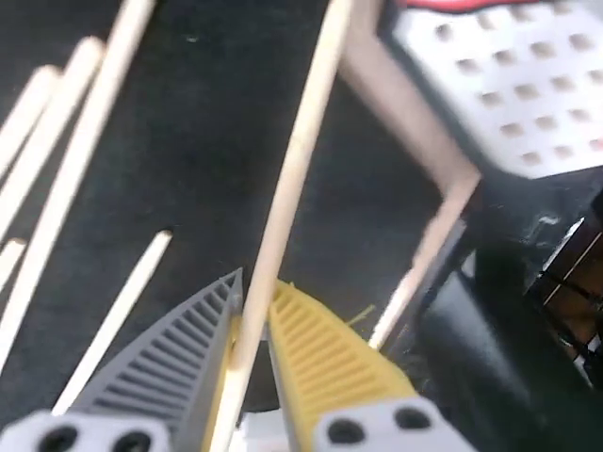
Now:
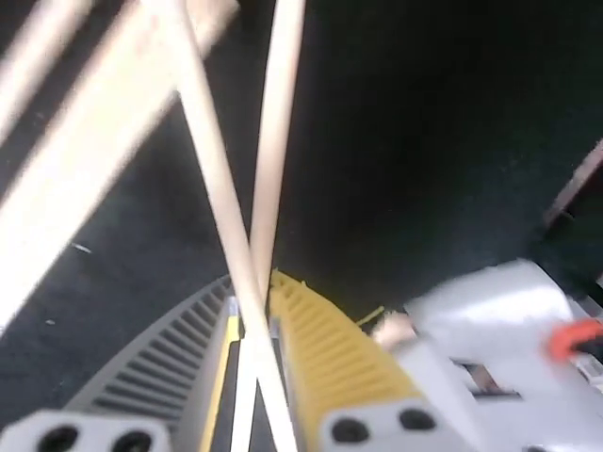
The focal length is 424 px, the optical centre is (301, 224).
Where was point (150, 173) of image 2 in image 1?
[26, 362]
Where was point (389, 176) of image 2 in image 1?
hidden
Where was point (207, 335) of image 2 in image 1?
on the gripper
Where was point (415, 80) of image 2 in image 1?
hidden
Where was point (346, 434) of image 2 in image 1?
on the gripper
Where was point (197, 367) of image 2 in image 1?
on the gripper
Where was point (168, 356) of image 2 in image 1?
on the gripper
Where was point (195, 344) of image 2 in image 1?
on the gripper
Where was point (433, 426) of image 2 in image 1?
on the gripper
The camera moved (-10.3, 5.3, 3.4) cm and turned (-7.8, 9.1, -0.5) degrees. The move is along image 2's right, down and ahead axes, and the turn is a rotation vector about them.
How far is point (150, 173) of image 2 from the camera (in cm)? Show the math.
In image 1: (26, 362)
Lens distortion: small
Corrected for the turn = (26, 362) rotated by (7.8, -9.1, 0.5) degrees = (-70, 311)
Parallax in x = -70 − 150 = -220 px
Pixels from centre = -70 − 301 = -371 px
Depth = (focal length × move right − pixels from centre × move ahead) ÷ parallax = (424 × (-10.3) − (-371) × 3.4) ÷ (-220) = (-4367.2 − (-1261.4)) ÷ (-220) = -3105.8 ÷ (-220) = 14.1 cm
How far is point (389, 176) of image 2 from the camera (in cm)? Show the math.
In image 1: hidden, so can't triangulate
Estimated depth ≈ 15.5 cm
